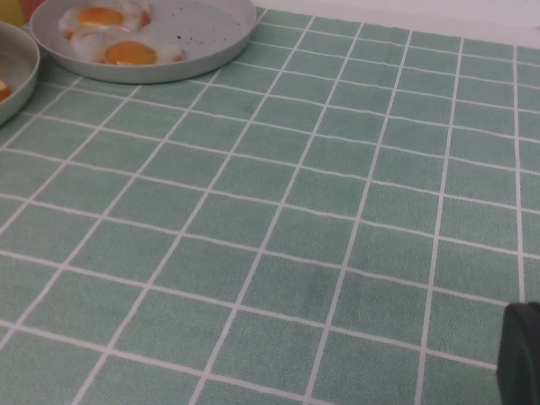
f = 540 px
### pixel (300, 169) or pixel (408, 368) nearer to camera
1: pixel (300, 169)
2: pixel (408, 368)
2: pixel (408, 368)

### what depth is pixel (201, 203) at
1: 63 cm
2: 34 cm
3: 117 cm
2: 34 cm

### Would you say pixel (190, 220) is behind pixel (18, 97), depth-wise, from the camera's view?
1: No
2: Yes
1: No

